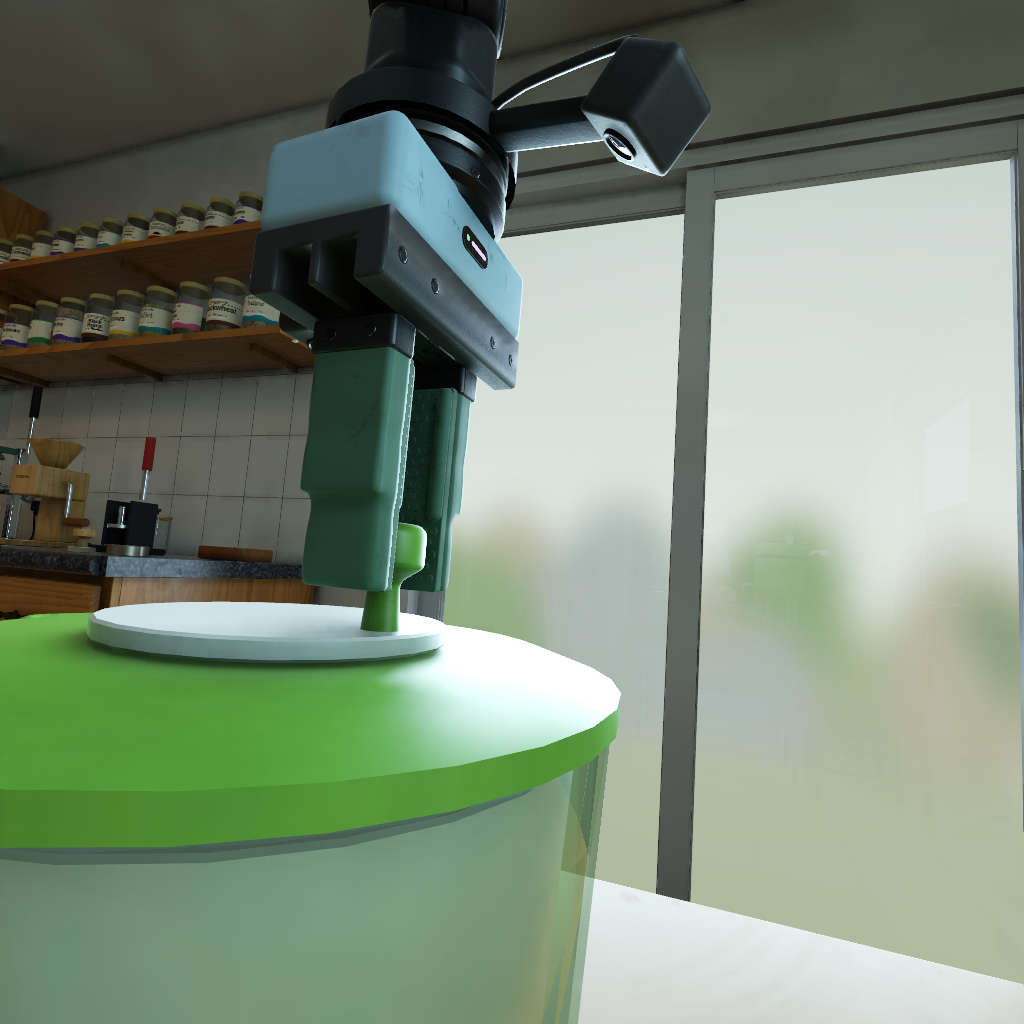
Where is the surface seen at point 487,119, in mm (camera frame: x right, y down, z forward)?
(-8, -129, 186)

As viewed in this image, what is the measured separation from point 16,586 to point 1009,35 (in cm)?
247.2

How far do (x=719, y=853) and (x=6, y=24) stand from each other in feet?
10.109

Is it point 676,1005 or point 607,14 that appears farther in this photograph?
point 607,14

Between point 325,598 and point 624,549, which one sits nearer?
point 624,549

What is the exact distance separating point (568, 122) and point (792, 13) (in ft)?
6.061

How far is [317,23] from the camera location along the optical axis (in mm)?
1631

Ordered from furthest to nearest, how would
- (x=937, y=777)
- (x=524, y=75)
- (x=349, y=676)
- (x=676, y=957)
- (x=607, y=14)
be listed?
(x=524, y=75), (x=607, y=14), (x=937, y=777), (x=676, y=957), (x=349, y=676)

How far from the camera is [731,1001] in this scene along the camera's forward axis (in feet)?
0.851

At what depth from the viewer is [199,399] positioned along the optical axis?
6.321ft

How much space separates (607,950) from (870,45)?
1.913m

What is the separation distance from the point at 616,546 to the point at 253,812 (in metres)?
1.490

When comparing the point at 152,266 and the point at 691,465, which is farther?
the point at 152,266

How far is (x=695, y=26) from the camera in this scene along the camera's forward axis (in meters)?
1.518

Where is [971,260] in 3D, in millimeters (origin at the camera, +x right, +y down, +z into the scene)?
(1101, -602, 1357)

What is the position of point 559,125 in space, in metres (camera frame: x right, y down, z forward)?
(0.014, -0.118, 0.173)

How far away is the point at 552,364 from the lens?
167.0 centimetres

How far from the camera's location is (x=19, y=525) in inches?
84.48

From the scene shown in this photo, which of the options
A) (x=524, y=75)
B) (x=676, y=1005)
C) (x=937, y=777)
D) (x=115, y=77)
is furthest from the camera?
(x=115, y=77)

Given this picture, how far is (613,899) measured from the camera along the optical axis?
0.335 m

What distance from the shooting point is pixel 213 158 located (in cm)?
205.2

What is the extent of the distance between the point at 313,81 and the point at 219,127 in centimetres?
48.0

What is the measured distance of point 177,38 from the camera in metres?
1.711
